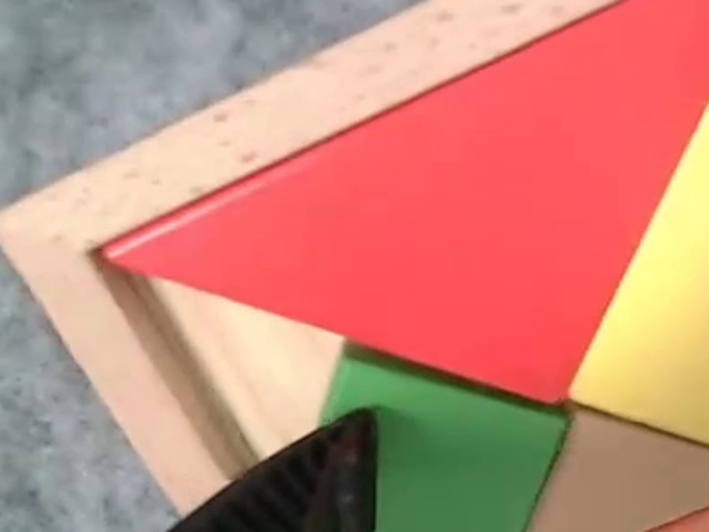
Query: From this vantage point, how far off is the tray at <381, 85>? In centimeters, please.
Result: That's 10.5 cm.
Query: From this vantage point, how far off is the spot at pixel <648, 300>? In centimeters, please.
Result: That's 11.5 cm.
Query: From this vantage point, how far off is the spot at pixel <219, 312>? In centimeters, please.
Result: That's 12.4 cm.
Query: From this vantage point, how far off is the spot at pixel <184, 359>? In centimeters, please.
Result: That's 12.6 cm.
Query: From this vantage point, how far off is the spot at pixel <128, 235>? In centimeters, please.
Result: That's 11.5 cm.
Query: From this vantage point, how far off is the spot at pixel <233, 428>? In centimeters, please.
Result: That's 13.0 cm.
